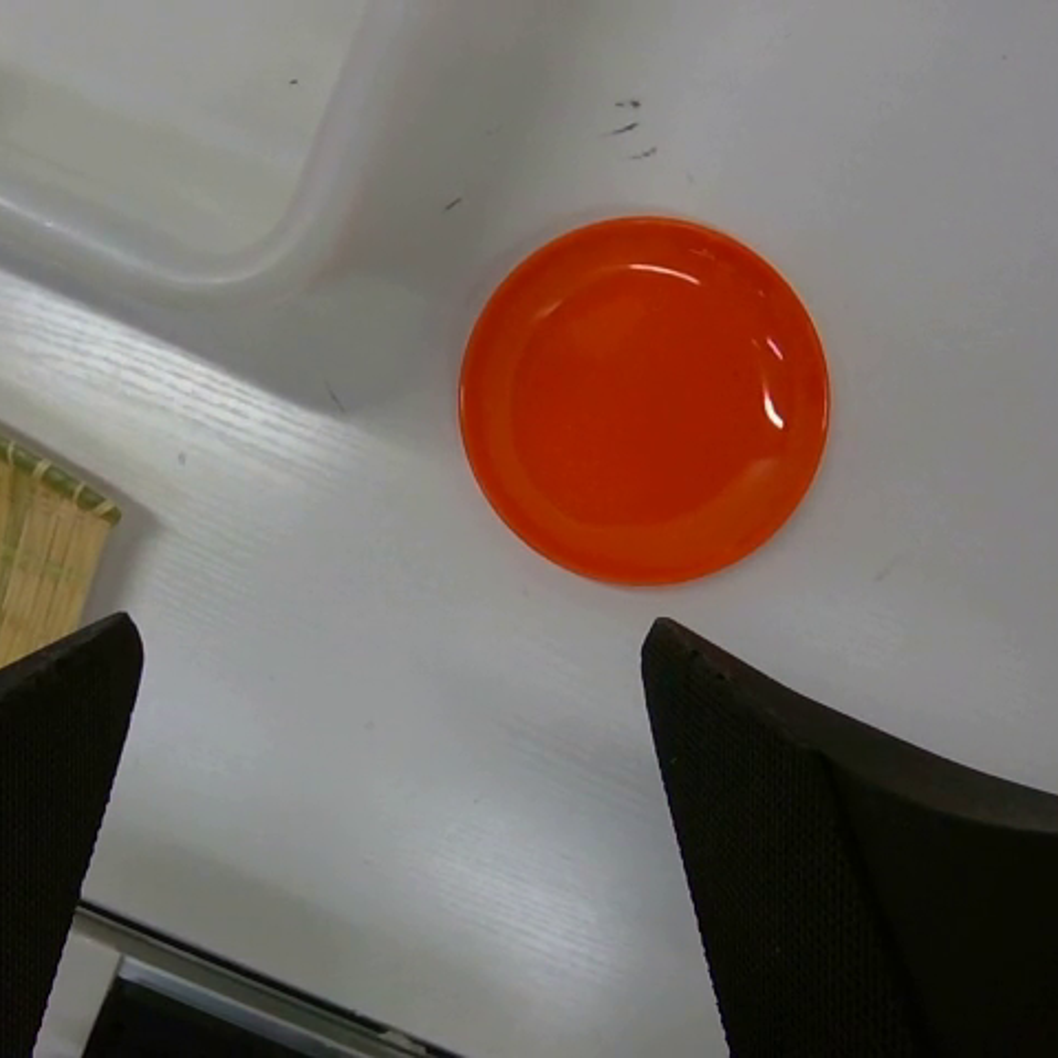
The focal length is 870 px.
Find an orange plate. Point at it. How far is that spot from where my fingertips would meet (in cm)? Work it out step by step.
Where the fingertips would meet: at (388, 634), depth ≈ 14.9 cm
Orange plate: at (646, 375), depth ≈ 36.2 cm
Ahead = object depth - fingertip depth = 36.2 - 14.9 = 21.3 cm
Right of the fingertips ≈ 10.0 cm
Down from the fingertips ≈ -8.1 cm
Distance = √(ahead² + right² + down²) = √(21.3² + 10.0² + (-8.1)²) = 24.9 cm
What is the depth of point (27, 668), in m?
0.116
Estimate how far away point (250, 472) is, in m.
0.374
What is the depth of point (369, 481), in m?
0.372
